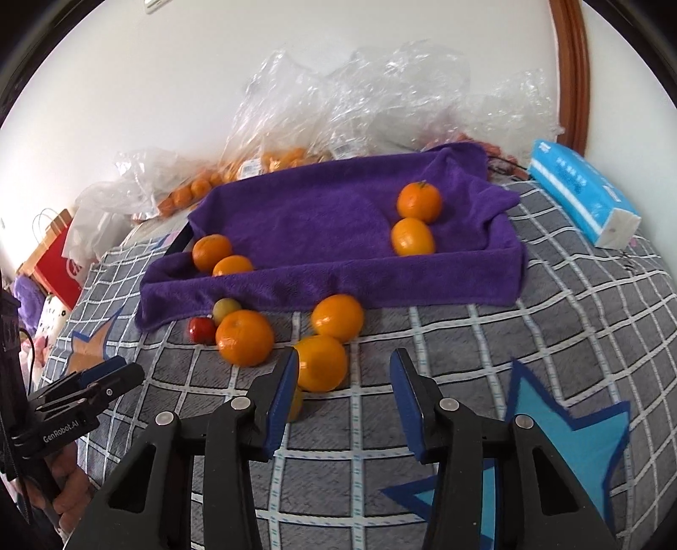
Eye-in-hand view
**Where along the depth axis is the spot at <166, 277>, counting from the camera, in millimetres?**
Depth: 213 mm.

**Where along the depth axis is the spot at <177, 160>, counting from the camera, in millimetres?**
Depth: 348 mm.

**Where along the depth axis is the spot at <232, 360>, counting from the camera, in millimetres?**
Depth: 156 mm.

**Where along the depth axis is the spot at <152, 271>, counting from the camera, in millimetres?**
Depth: 205 mm.

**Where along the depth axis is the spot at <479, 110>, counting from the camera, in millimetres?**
Depth: 320 mm.

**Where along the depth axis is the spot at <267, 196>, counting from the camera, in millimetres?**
Depth: 321 mm.

